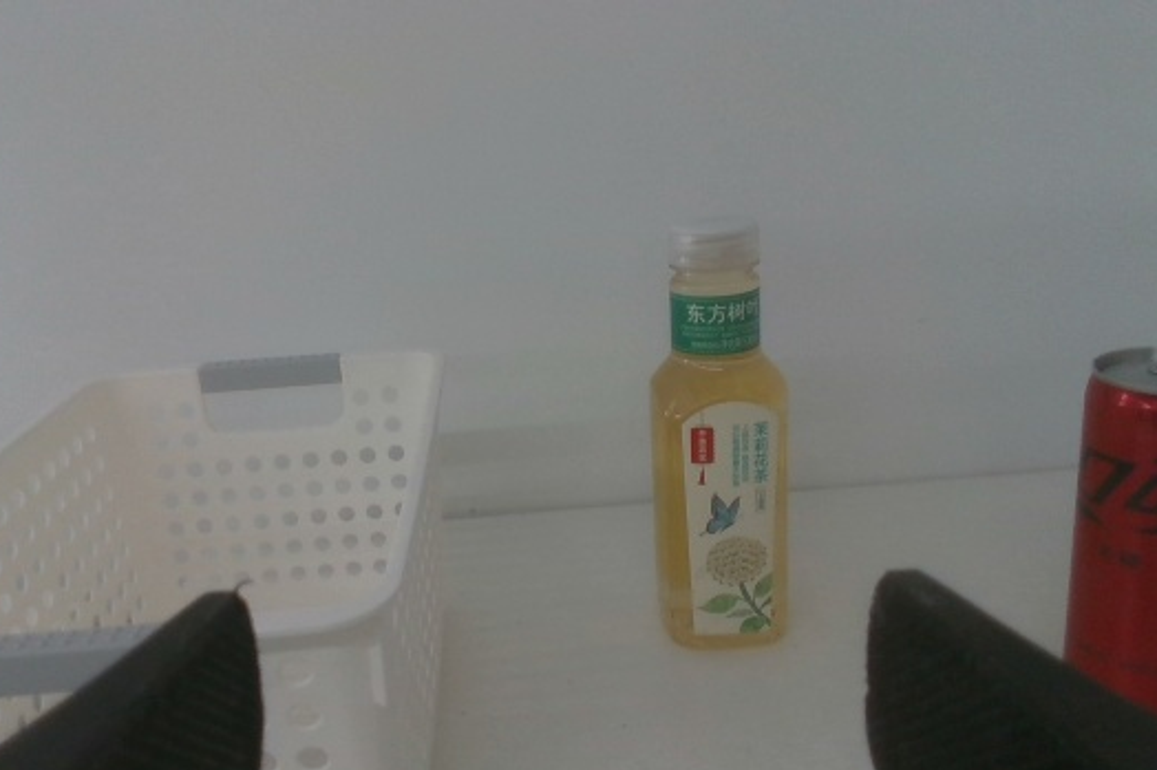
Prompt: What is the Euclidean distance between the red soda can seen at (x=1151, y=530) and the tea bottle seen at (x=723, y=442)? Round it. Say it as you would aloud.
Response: sixteen centimetres

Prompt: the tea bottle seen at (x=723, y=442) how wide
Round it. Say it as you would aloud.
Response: six centimetres

